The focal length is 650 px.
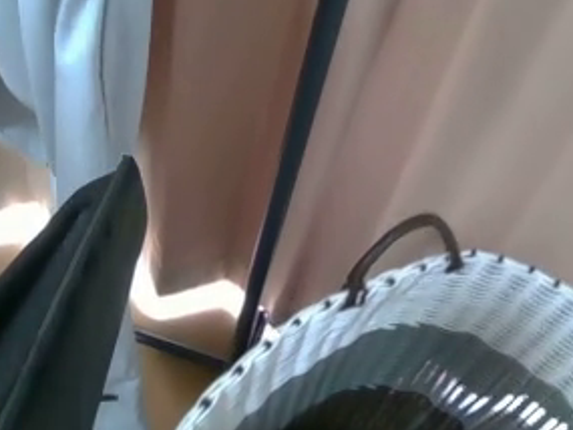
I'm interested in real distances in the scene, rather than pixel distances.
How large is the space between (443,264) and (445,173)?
165 mm

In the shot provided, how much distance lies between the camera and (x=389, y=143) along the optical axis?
769 millimetres

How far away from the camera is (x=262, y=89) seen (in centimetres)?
77.0

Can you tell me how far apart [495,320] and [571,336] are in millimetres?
87

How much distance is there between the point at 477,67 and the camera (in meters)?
0.68

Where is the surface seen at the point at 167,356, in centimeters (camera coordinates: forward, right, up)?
(104.3, -18.4, -22.2)

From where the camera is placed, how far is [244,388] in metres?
0.58

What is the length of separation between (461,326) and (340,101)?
1.005ft

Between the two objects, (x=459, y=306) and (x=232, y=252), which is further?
(x=232, y=252)

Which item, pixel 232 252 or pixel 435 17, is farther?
pixel 232 252

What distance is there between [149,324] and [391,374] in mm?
412

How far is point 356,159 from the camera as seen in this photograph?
0.80 meters

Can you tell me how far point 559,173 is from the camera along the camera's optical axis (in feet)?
2.51

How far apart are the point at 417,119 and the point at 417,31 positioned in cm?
11.4

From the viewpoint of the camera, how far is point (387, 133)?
76.0cm

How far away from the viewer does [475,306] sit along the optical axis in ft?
2.43

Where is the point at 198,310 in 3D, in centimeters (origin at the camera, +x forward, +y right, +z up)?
(109.1, -14.4, -15.7)

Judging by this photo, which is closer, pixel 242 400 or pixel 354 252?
pixel 242 400

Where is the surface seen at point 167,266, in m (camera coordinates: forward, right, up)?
(1.034, -0.182, -0.079)

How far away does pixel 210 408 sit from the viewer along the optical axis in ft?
1.75

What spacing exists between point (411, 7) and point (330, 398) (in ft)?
1.70
